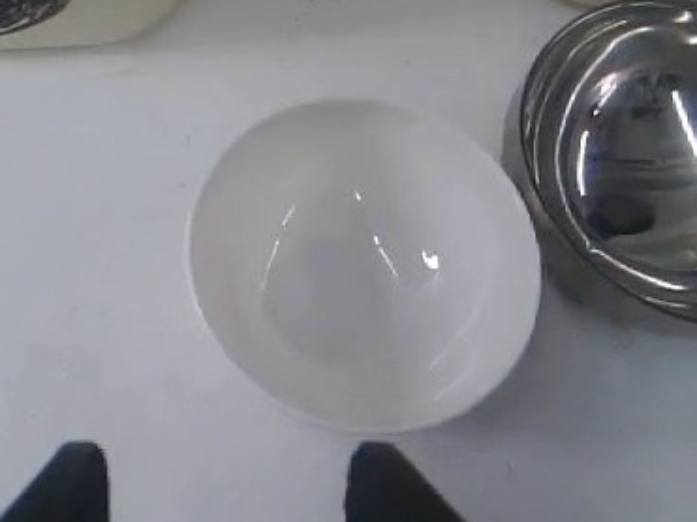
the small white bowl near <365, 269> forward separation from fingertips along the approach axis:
21.7 cm
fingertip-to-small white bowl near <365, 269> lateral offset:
right: 5.2 cm
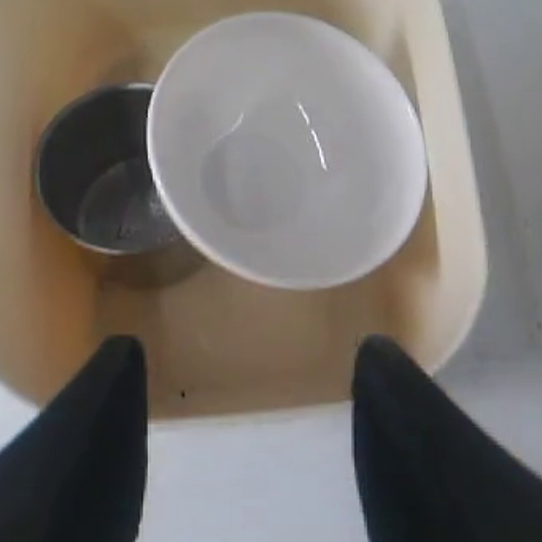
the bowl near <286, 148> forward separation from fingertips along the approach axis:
20.8 cm
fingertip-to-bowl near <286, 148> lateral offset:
right: 1.7 cm
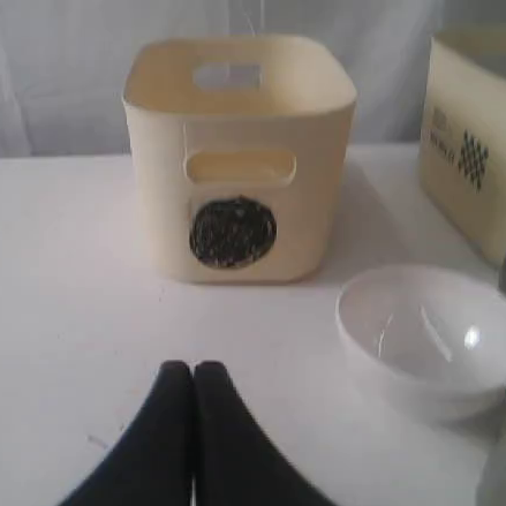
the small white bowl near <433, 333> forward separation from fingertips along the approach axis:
24.9 cm
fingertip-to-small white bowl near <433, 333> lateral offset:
right: 16.9 cm
